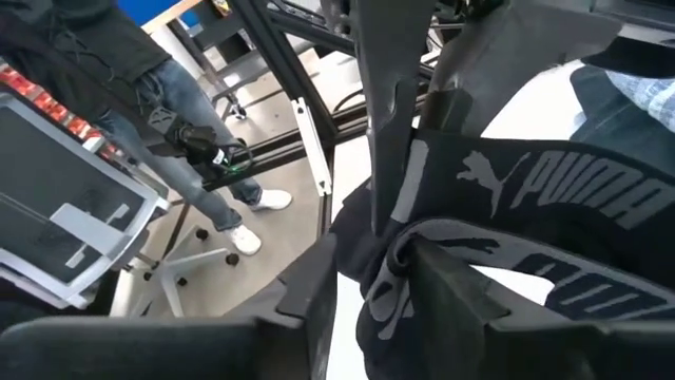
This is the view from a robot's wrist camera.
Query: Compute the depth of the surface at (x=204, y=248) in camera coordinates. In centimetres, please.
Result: Looks like 196.3 centimetres.
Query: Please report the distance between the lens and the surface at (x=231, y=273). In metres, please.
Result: Roughly 1.745 metres from the viewpoint.
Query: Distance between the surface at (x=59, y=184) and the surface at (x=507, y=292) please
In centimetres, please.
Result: Best guess: 160.8 centimetres.
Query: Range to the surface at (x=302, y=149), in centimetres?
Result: The camera is 61.5 centimetres from the surface at (x=302, y=149).
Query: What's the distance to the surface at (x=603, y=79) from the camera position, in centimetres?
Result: Estimated at 29.5 centimetres.
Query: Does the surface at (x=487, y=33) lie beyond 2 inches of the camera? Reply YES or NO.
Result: YES
